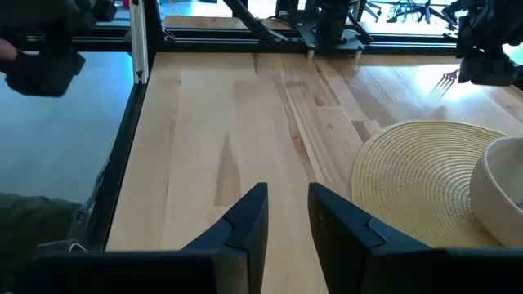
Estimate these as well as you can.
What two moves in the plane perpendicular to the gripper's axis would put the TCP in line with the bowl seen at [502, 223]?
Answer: In the gripper's frame, pointing the fingers straight at the bowl seen at [502, 223] calls for a shift of 217 mm to the right and 103 mm down.
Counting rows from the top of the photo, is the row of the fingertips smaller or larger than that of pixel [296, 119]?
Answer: The row number is larger for the fingertips.
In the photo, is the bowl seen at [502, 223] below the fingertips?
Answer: Yes.
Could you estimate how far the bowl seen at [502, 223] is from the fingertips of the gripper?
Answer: Measured from the fingertips, the bowl is 267 mm away.
